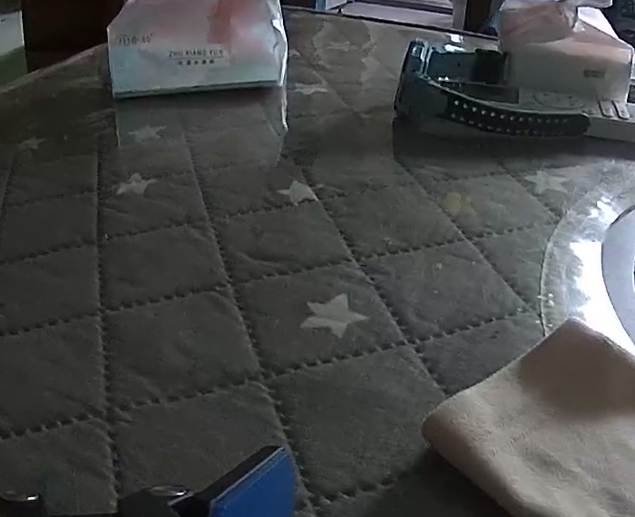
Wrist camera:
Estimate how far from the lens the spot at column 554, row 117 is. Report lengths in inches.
15.3 inches.
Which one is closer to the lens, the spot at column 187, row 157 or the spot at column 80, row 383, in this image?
The spot at column 80, row 383.
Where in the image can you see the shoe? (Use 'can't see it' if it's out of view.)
can't see it
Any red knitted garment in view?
No.
